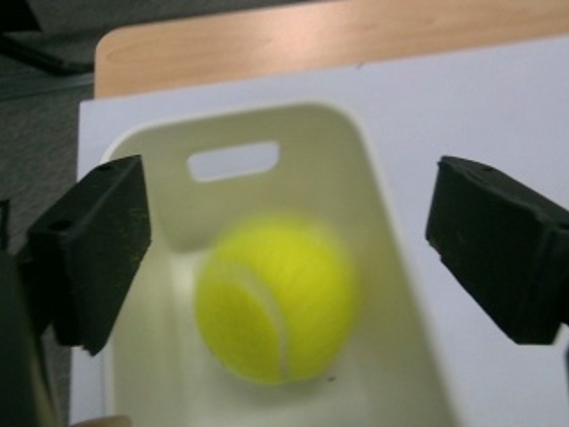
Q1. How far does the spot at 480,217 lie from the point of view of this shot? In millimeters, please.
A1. Maybe 89 millimeters.

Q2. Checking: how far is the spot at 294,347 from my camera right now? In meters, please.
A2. Somewhere near 0.152 meters.

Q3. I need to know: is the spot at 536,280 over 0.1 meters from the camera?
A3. nope

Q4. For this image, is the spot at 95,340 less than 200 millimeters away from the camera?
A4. yep

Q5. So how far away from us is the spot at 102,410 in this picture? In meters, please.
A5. I'd estimate 0.184 meters.

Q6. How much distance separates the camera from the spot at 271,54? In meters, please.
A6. 0.326 meters from the camera.

